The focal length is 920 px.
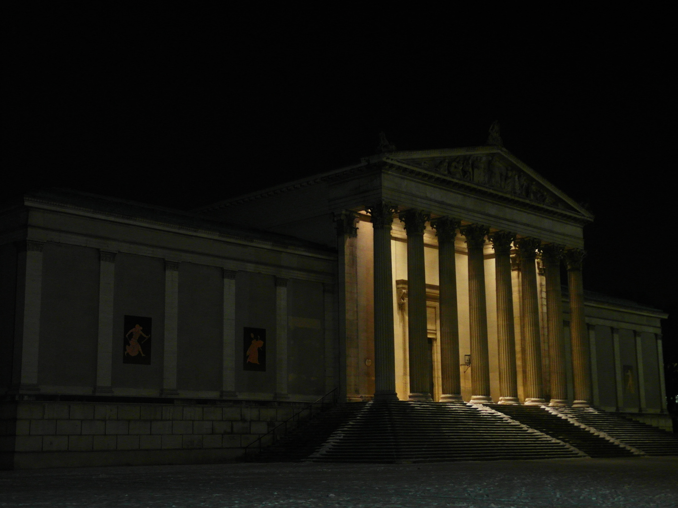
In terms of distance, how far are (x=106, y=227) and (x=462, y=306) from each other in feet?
77.2

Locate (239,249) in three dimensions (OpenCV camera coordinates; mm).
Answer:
(-4624, -230, 42750)

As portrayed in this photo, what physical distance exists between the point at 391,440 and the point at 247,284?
34.4 feet

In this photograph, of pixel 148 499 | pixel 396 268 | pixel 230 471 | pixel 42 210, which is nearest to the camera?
pixel 148 499

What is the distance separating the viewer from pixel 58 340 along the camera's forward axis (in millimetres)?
35781

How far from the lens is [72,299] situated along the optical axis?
119 ft

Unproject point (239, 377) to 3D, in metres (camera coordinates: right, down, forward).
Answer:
(-4.51, 5.60, 41.88)

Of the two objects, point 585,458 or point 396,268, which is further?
point 396,268

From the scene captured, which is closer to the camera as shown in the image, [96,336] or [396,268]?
[96,336]

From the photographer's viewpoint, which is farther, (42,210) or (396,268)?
(396,268)

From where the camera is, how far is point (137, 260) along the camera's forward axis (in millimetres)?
38750

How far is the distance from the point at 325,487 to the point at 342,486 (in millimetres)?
502

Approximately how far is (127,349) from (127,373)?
981 mm

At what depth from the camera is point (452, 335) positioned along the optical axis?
4694 centimetres

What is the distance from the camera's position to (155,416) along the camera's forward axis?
37.8 meters

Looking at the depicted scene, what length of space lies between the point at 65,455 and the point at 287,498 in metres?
18.7

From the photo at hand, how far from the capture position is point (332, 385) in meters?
45.5

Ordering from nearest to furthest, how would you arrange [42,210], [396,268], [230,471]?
[230,471] → [42,210] → [396,268]

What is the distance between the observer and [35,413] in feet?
112

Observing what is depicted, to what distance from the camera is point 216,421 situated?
39906 millimetres

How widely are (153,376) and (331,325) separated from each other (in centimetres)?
1069

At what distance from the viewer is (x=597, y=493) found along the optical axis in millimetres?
21016

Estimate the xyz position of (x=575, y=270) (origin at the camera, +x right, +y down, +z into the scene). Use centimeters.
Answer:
(1466, 101, 5703)
